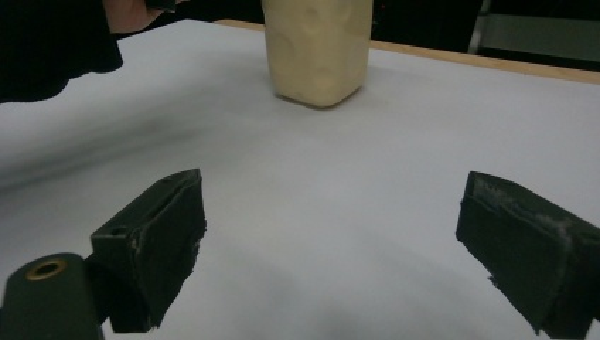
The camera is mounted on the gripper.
<question>Which is at less depth: the spot at pixel [529, 208] or the spot at pixel [470, 27]?</question>
<answer>spot at pixel [529, 208]</answer>
<question>Find how much deeper the spot at pixel [299, 75] is than the spot at pixel [528, 153] in this image. (in inches) Just the number.</question>
<answer>2.1</answer>
<question>Is the spot at pixel [446, 170] more than 20 inches from where the picture was taken?</question>
<answer>no</answer>
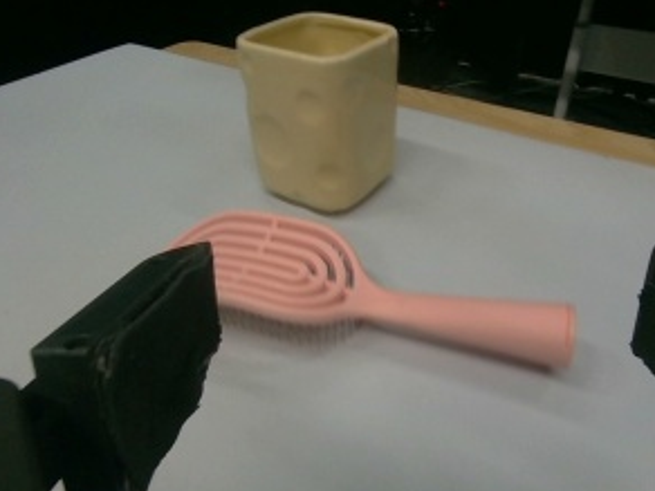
<question>Which is at less depth: the spot at pixel [346, 328] or the spot at pixel [160, 108]?</question>
<answer>spot at pixel [346, 328]</answer>
<question>Find how much deeper the spot at pixel [568, 149] is than the spot at pixel [564, 373] in this image. (in inches) Just the number.</question>
<answer>6.7</answer>
<question>Is the spot at pixel [517, 290] more than 5.6 inches from where the picture was taken?</question>
<answer>yes</answer>
